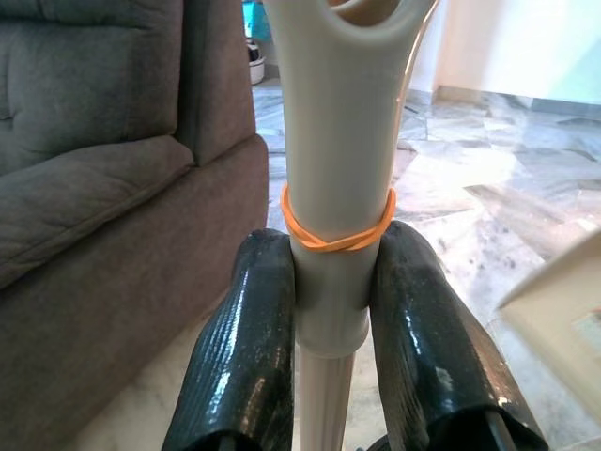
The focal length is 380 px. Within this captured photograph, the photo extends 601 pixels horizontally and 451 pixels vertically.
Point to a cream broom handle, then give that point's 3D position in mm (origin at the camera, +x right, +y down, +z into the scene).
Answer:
[334, 141], at (5, -14, 63)

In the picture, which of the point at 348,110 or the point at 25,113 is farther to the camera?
the point at 25,113

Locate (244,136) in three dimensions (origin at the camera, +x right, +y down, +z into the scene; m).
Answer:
(-0.129, -0.194, 0.857)

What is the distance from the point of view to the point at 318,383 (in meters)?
0.117

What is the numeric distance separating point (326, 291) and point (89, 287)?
0.614 m

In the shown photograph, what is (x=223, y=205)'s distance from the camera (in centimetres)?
83.1

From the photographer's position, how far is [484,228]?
1.318m

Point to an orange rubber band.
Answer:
[335, 245]

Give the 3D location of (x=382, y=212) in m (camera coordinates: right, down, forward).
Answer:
(0.015, -0.002, 0.074)

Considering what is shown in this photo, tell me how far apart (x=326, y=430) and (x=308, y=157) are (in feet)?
0.352

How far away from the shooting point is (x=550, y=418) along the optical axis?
2.604 ft

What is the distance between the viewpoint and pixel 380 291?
0.074 meters

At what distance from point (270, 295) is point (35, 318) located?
606mm

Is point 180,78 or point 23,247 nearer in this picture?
point 23,247

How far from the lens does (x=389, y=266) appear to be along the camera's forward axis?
7.4cm

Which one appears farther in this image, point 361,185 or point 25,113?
point 25,113

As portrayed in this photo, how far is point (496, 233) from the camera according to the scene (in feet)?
4.241

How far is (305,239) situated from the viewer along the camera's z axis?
0.077m
